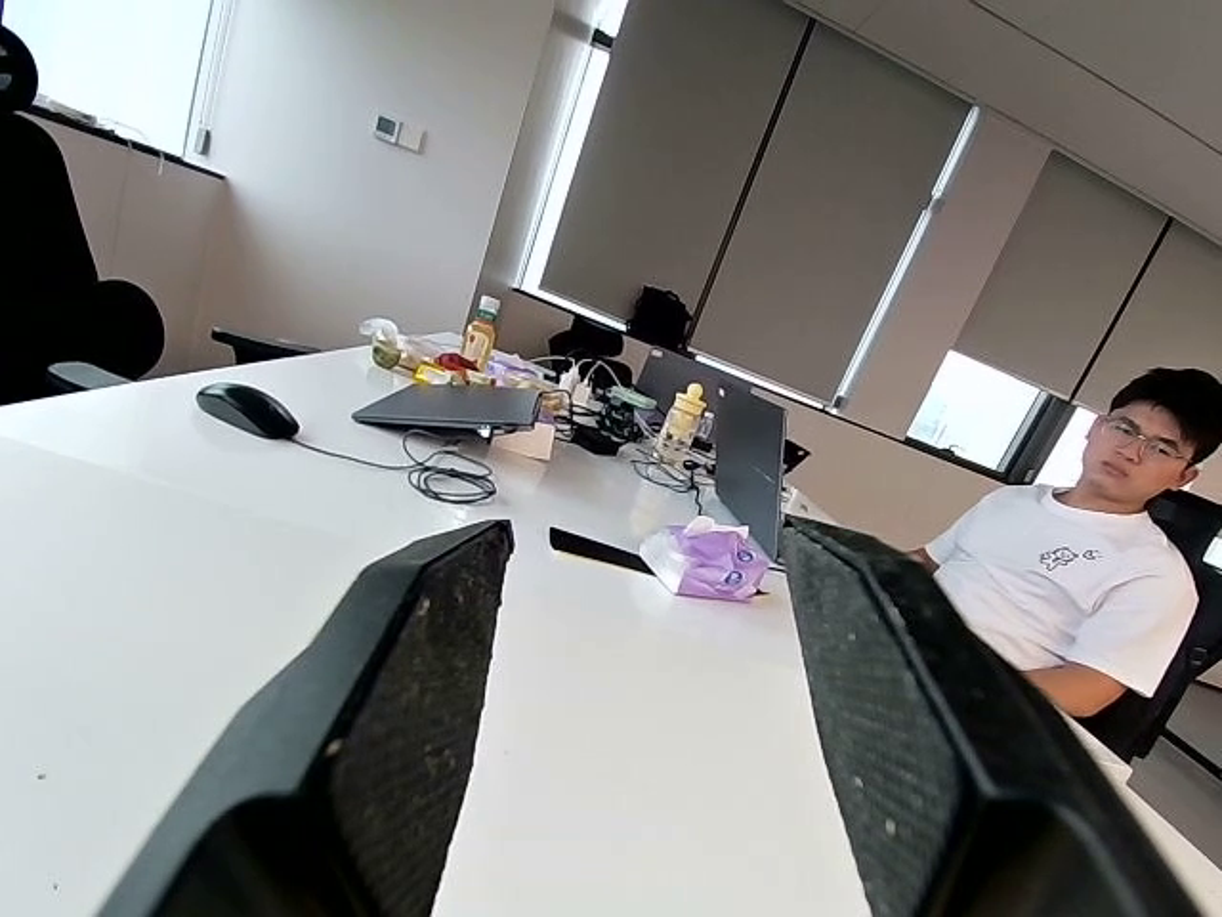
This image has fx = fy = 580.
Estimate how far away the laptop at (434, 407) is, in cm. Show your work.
Actual size ≈ 24.0 cm
Edge pixels: (372, 404), (537, 414)
Apparent size = sqrt((537 - 372)^2 + (414 - 404)^2) = 165 px
Distance from the camera = focal length * actual size / apparent size = 580 * 24.0 / 165 = 84.4 cm
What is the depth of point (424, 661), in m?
0.07
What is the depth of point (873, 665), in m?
0.07
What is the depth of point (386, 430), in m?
0.79
